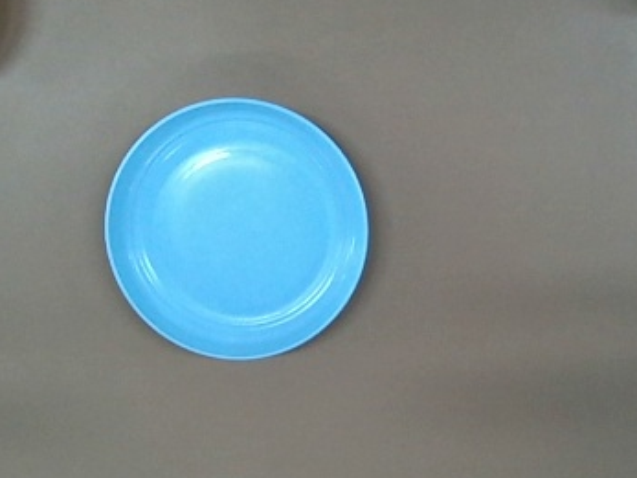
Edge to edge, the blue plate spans 0.200 metres.
